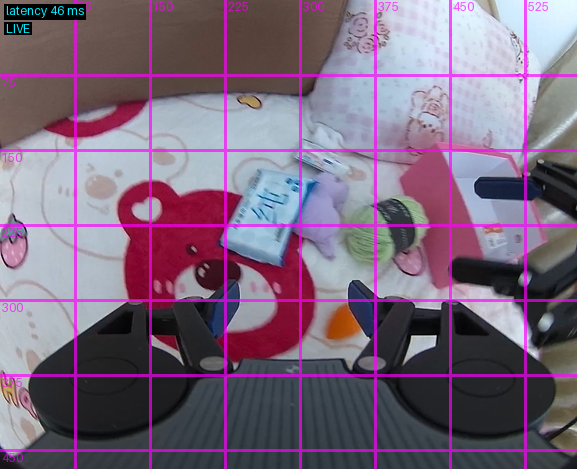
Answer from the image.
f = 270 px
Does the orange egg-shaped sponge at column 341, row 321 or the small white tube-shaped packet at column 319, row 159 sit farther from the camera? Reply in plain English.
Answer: Between the orange egg-shaped sponge at column 341, row 321 and the small white tube-shaped packet at column 319, row 159, the greater distance from the camera belongs to the small white tube-shaped packet.
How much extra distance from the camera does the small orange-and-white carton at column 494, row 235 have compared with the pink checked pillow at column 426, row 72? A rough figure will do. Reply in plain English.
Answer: The additional distance from the camera to the small orange-and-white carton at column 494, row 235, beyond the pink checked pillow at column 426, row 72, is 6 centimetres.
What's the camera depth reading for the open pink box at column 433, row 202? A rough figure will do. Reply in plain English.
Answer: The estimated depth of the open pink box at column 433, row 202 from the camera is 37 centimetres.
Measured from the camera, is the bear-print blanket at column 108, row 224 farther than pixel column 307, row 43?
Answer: No.
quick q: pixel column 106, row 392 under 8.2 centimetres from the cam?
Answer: Yes.
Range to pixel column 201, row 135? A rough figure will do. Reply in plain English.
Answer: From the viewpoint of this photo, pixel column 201, row 135 is 36 centimetres away.
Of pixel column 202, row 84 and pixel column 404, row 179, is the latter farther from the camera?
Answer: Yes.
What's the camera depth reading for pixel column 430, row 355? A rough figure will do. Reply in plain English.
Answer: Pixel column 430, row 355 has a depth from the camera of 6 centimetres.
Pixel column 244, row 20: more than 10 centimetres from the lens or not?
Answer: Yes.
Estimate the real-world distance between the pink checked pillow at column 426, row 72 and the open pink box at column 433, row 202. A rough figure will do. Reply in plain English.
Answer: The actual distance between the pink checked pillow at column 426, row 72 and the open pink box at column 433, row 202 is close to 22 centimetres.
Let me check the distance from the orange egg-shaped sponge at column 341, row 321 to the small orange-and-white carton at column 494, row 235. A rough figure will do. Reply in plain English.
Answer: Measured point to point, the orange egg-shaped sponge at column 341, row 321 and the small orange-and-white carton at column 494, row 235 are 37 centimetres apart.
